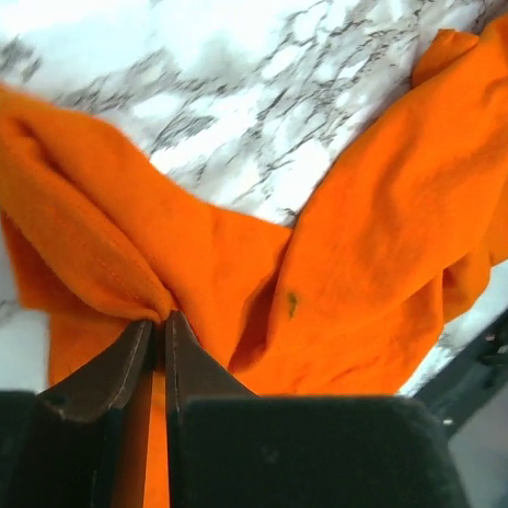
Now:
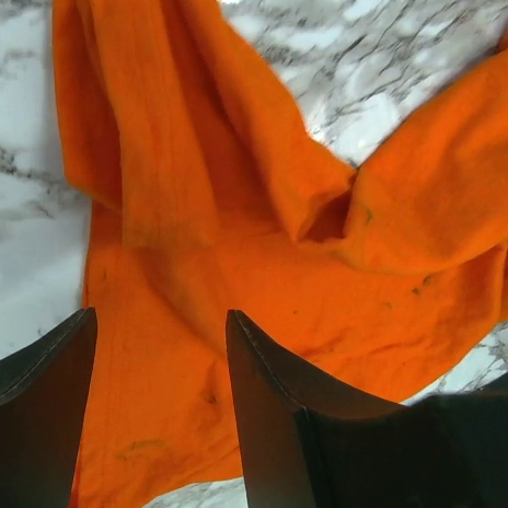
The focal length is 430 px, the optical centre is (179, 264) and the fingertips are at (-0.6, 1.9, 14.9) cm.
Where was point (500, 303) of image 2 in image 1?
[443, 314]
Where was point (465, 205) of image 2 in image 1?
[402, 245]
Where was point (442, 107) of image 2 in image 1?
[369, 148]
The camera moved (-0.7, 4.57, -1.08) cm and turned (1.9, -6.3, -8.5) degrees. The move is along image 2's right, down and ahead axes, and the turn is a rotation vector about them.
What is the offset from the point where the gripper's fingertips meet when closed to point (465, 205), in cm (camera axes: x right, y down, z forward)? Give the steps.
Same point in image 1: (402, 245)
Lens distortion: small
Without the rotation = (402, 245) rotated by (-1.9, 6.3, 8.5) degrees = (465, 298)
Parallax in y = 298 - 205 = 93 px
Pixels from centre = 298 - 264 = 34 px
Depth = (focal length · move down - pixels from centre · move ahead) / parallax = (430 · 4.57 - 34 · (-1.08)) / 93 = (1965.1 - (-36.72)) / 93 = 2001.82 / 93 = 21.5 cm
Right of the camera ≈ 14.5 cm
Down from the camera ≈ -3.0 cm
From the fingertips = (right, down, depth) - fingertips = (14.5, -3.0, 21.5) - (-0.6, 1.9, 14.9) = (15.1, -4.9, 6.6) cm
Is that point where the fingertips would close? no
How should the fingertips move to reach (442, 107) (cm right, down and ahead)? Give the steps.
Same point in image 1: (369, 148)
Lens distortion: small
Without the rotation = (369, 148) rotated by (-1.9, 6.3, 8.5) degrees = (442, 191)
Parallax in y = 191 - 107 = 84 px
Pixels from centre = 191 - 264 = -73 px
Depth = (focal length · move down - pixels from centre · move ahead) / parallax = (430 · 4.57 - (-73) · (-1.08)) / 84 = (1965.1 - 78.84) / 84 = 1886.26 / 84 = 22.5 cm
Right of the camera ≈ 14.0 cm
Down from the camera ≈ -8.3 cm
From the fingertips = (right, down, depth) - fingertips = (14.0, -8.3, 22.5) - (-0.6, 1.9, 14.9) = (14.6, -10.2, 7.6) cm
Is that point where the fingertips would close? no
